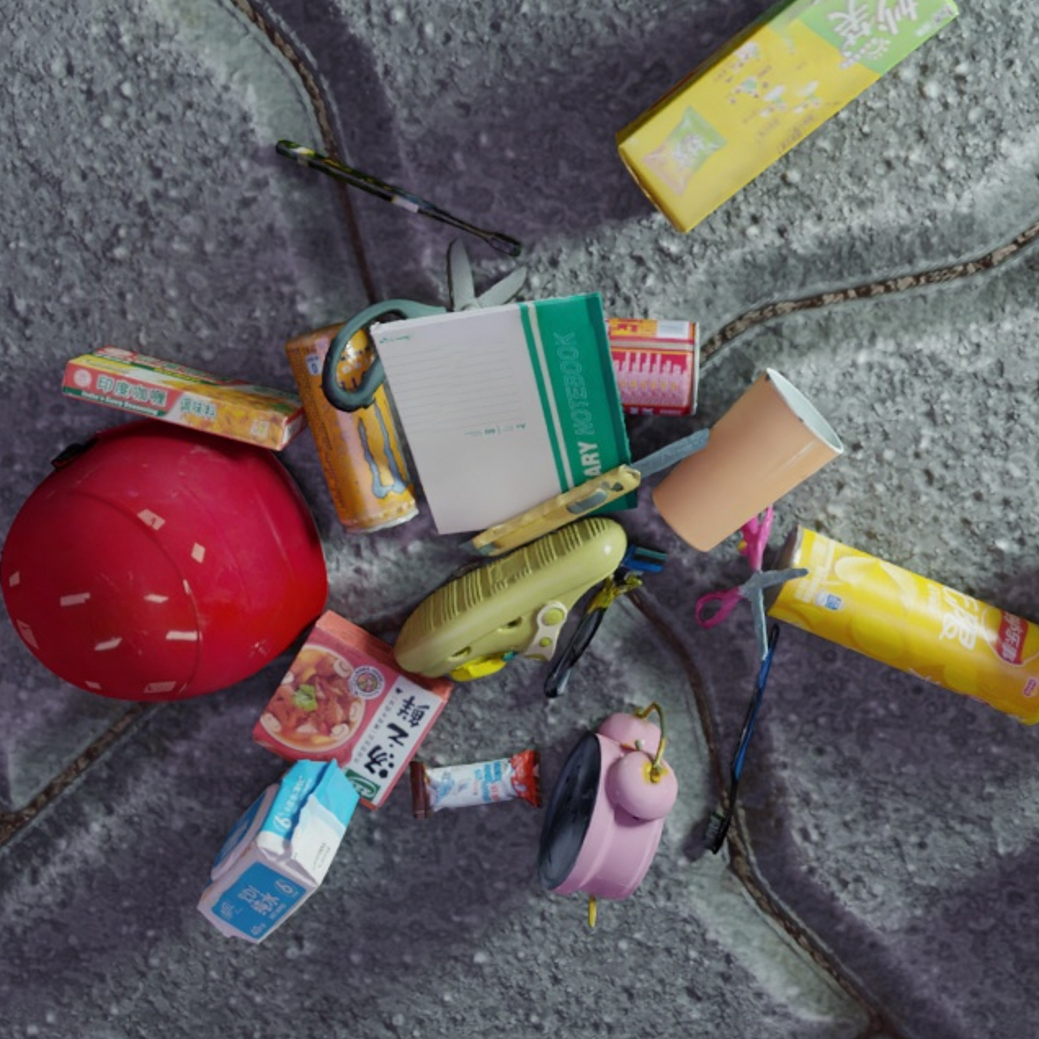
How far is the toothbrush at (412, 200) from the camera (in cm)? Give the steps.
Edge pixels: (277, 143), (522, 252)
True span across the line of sight ~ 18.8 cm
Apparent span = sqrt((522 - 277)**2 + (252 - 143)**2) = 268 px
Focal length ~ 1500 px
Depth = focal length * true span / apparent span = 1500 * 18.8 / 268 = 105.2 cm
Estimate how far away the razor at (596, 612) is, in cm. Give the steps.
Edge pixels: (663, 551), (545, 696)
True span across the line of sight ~ 13.9 cm
Apparent span = sqrt((663 - 545)**2 + (696 - 551)**2) = 187 px
Depth = focal length * true span / apparent span = 1500 * 13.9 / 187 = 111.5 cm
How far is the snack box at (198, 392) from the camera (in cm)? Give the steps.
Edge pixels: (66, 364), (302, 427)
True span across the line of sight ~ 17.2 cm
Apparent span = sqrt((302 - 66)**2 + (427 - 364)**2) = 244 px
Depth = focal length * true span / apparent span = 1500 * 17.2 / 244 = 105.7 cm
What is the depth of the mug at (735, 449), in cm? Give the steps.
Edge pixels: (668, 526), (811, 402)
True span across the line of sight ~ 13.3 cm
Apparent span = sqrt((811 - 668)**2 + (526 - 402)**2) = 189 px
Depth = focal length * true span / apparent span = 1500 * 13.3 / 189 = 105.6 cm
